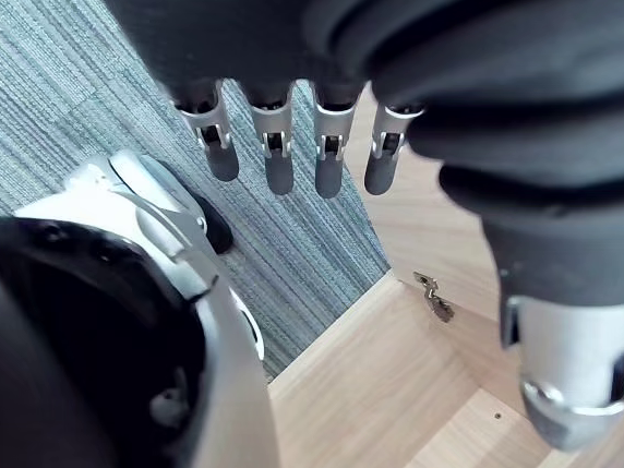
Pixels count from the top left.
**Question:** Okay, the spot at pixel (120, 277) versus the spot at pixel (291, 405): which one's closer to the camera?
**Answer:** The spot at pixel (120, 277)

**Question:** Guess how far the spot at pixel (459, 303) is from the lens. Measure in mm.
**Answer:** 484 mm

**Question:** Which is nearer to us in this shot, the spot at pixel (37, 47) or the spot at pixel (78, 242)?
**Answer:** The spot at pixel (78, 242)

